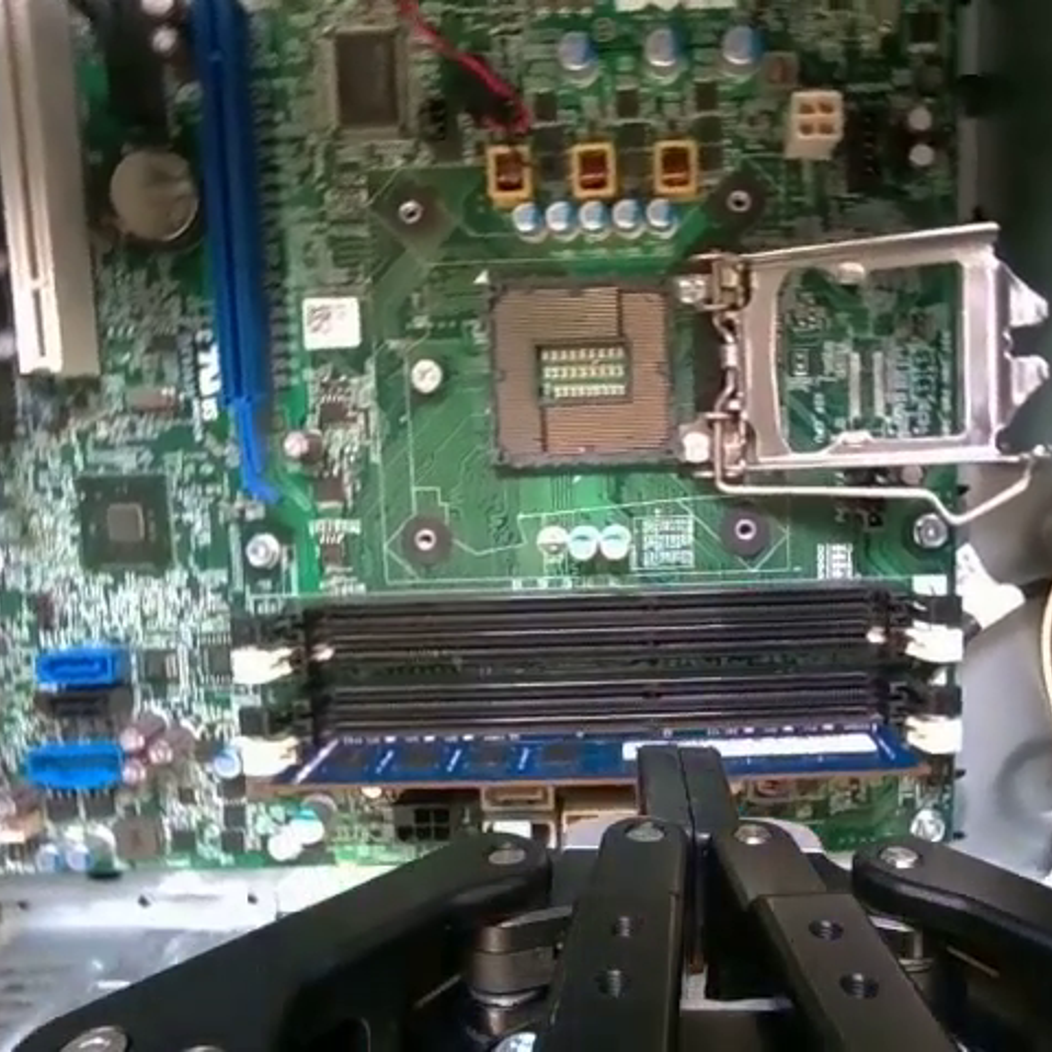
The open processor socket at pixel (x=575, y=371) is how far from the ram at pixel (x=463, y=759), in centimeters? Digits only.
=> 9.0
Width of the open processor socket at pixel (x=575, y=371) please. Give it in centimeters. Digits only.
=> 3.9
